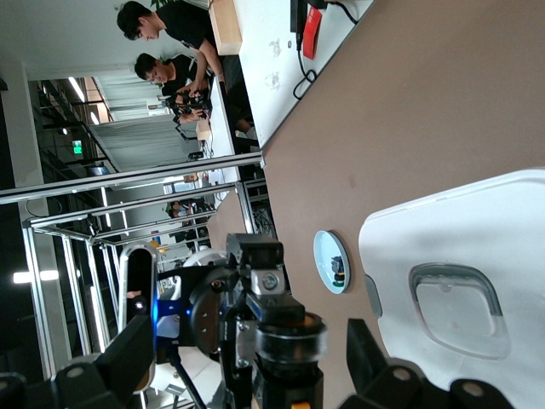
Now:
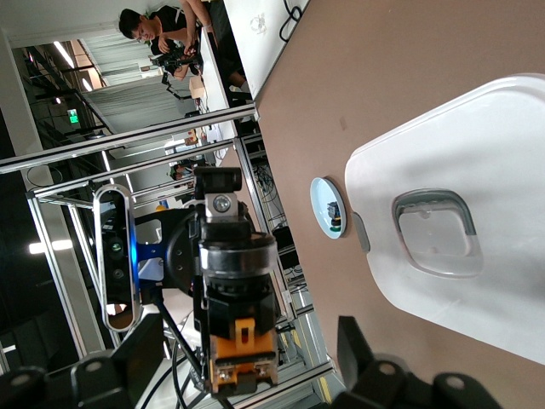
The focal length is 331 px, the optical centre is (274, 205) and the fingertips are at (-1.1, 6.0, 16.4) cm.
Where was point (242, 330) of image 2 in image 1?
out of view
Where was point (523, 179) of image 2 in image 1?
out of view
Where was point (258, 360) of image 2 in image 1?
out of view
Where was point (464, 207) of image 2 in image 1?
[489, 287]
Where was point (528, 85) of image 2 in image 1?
out of view
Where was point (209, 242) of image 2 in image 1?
[265, 325]
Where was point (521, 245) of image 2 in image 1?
out of view
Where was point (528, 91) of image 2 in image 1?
out of view
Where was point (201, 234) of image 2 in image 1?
[253, 313]
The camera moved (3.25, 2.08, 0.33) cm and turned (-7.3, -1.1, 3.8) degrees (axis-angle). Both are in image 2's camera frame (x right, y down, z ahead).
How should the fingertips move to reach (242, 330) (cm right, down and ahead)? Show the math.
Match in image 1: out of view, so can't triangulate
Estimated depth ≈ 16.4 cm
Right of the camera = (x - centre x) × depth / focal length = (242 - 274) × 16.4 / 331 = -1.6 cm
Down from the camera = (y - centre y) × depth / focal length = (330 - 205) × 16.4 / 331 = 6.2 cm
Offset = (right, down, depth) - fingertips = (-1.6, 6.2, 16.4) - (-1.1, 6.0, 16.4) = (-0.5, 0.2, 0.0) cm
Between the fingers? yes
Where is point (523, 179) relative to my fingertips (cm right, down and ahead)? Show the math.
Match in image 1: out of view, so can't triangulate
Estimated depth ≈ 23.7 cm
Right of the camera ≈ 18.1 cm
Down from the camera ≈ -1.9 cm
Offset = (right, down, depth) - fingertips = (18.1, -1.9, 23.7) - (-1.1, 6.0, 16.4) = (19.2, -7.9, 7.3) cm
Between the fingers? no
